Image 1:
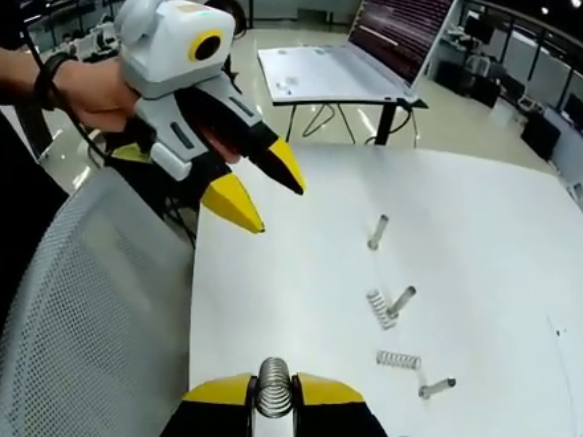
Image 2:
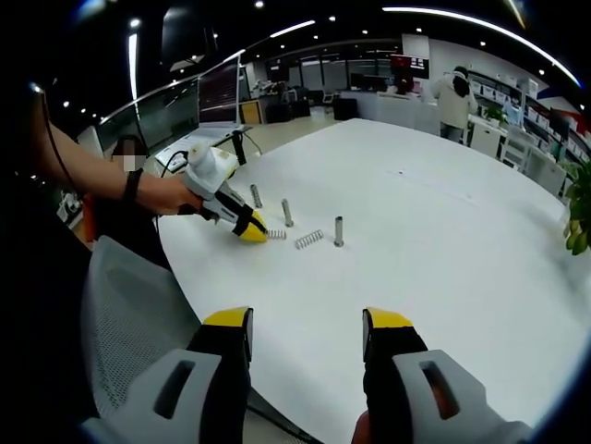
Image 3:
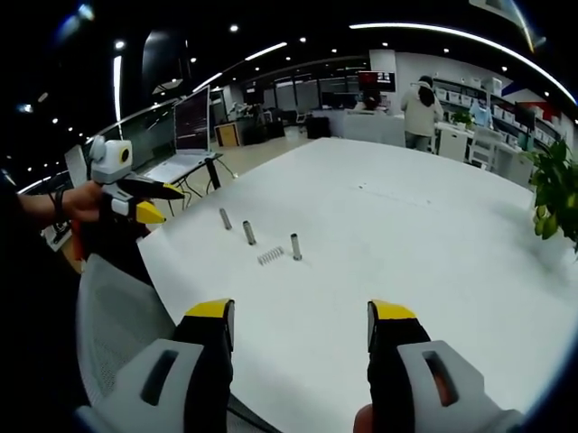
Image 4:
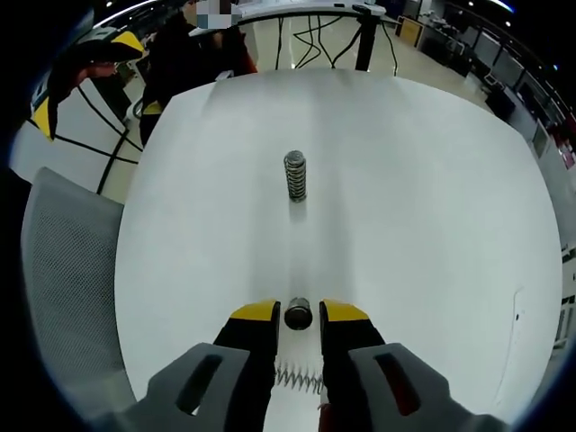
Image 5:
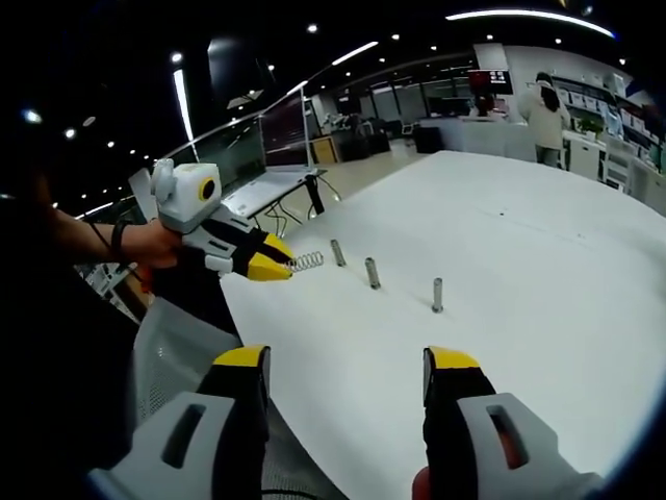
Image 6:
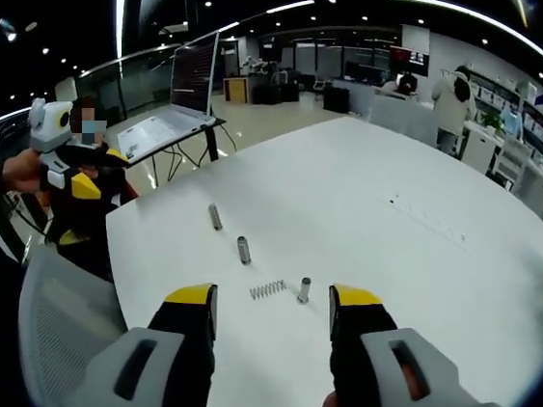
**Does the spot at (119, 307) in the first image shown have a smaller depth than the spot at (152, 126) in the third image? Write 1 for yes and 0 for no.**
1

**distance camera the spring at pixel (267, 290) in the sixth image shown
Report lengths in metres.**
0.286m

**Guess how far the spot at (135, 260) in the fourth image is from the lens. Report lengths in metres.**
0.160m

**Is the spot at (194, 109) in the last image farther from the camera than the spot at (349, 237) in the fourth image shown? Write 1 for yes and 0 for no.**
1

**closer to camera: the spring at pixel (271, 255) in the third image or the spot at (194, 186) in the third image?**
the spring at pixel (271, 255) in the third image

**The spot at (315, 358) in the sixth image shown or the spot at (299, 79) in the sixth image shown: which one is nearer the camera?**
the spot at (315, 358) in the sixth image shown

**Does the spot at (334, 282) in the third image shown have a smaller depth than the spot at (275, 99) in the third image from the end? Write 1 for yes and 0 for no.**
0

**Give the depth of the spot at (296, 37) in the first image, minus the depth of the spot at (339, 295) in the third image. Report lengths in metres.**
4.157m

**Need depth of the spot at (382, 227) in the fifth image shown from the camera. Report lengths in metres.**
0.519m

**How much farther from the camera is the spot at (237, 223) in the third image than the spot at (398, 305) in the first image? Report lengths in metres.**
0.189m

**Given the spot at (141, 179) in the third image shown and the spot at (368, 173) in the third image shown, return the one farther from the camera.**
the spot at (368, 173) in the third image shown

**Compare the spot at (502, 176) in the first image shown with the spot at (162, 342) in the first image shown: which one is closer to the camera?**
the spot at (162, 342) in the first image shown

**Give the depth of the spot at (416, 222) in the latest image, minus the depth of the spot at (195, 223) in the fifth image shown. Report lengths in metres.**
0.170m

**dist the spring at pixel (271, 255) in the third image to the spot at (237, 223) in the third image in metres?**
0.163m

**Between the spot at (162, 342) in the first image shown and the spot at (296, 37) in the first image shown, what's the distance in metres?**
5.466m

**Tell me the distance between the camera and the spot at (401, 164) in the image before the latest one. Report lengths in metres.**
3.693m

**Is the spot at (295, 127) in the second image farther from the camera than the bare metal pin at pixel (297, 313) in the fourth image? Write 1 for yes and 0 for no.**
1

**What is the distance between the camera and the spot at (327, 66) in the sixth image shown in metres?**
4.284m

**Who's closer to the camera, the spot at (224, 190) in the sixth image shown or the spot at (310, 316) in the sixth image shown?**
the spot at (310, 316) in the sixth image shown

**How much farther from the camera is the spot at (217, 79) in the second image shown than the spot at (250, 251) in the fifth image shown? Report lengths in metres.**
0.254m

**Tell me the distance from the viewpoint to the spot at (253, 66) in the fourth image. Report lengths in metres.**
0.819m

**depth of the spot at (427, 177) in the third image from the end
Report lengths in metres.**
0.184m

